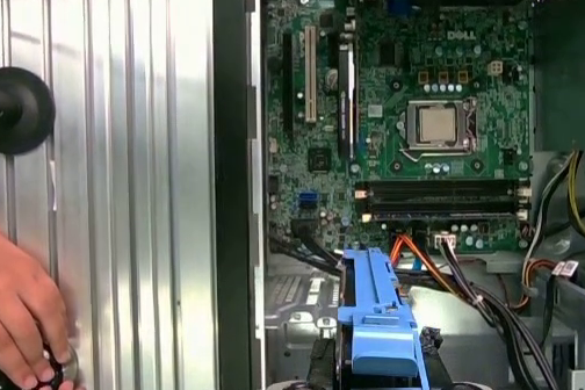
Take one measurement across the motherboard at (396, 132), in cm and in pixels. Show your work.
True span ≈ 20.4 cm
Edge pixels: (393, 236), (401, 15)
Span in the image = sqrt((401 - 393)^2 + (236 - 15)^2) = 221 px
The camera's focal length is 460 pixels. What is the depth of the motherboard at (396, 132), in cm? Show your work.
Distance from the camera = focal length * true span / span in the image = 460 * 20.4 / 221 = 42.5 cm
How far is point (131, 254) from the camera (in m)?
0.45
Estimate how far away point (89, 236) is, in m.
0.45
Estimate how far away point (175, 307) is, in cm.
44.8
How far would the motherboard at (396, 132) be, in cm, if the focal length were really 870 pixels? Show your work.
Distance from the camera = focal length * true span / span in the image = 870 * 20.4 / 221 = 80.3 cm
